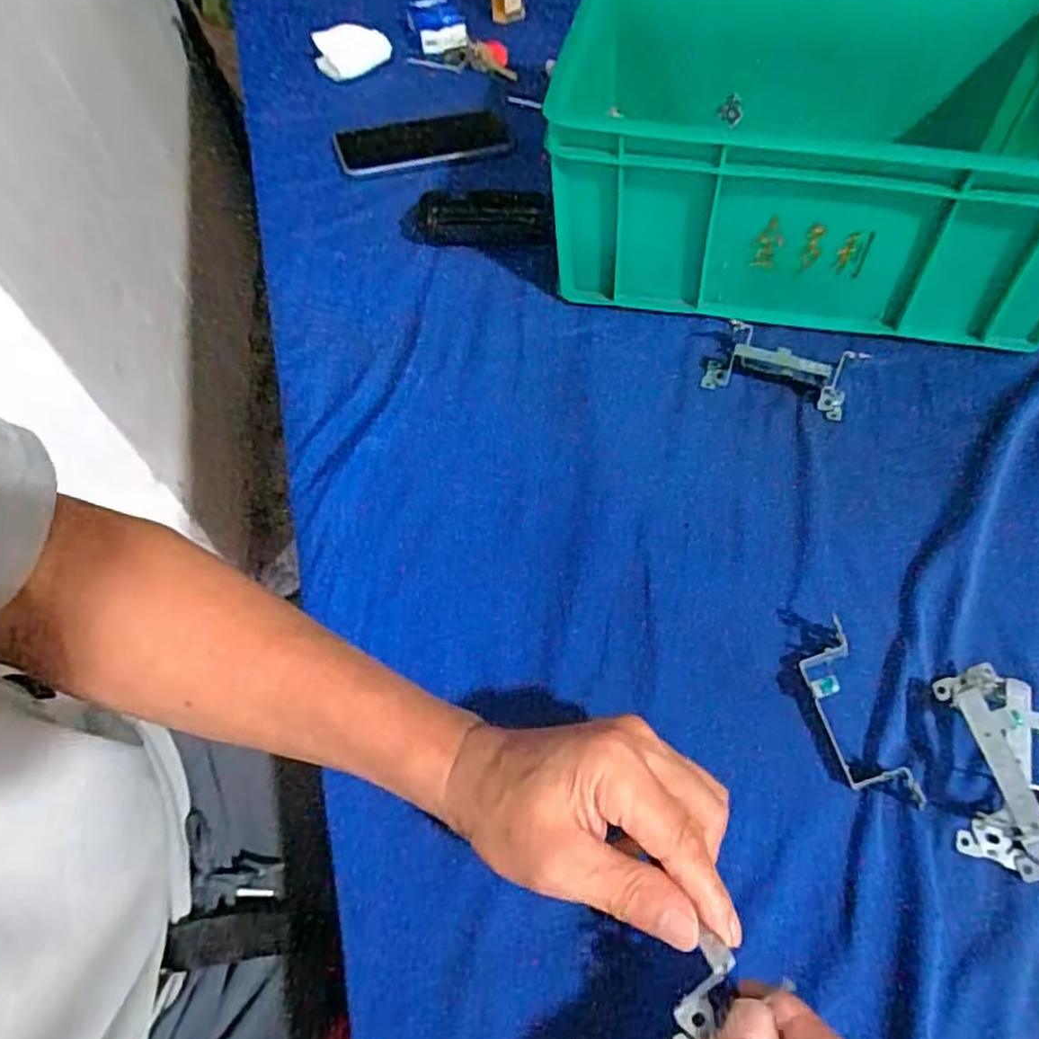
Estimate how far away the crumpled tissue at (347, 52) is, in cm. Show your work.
Endpoints: (315, 51), (393, 51)
True span ≈ 8.3 cm
Span in pixels = 393 − 315 = 78 px
Focal length ≈ 690 px
Depth = focal length × true span / span in pixels = 690 × 8.3 / 78 = 73.4 cm
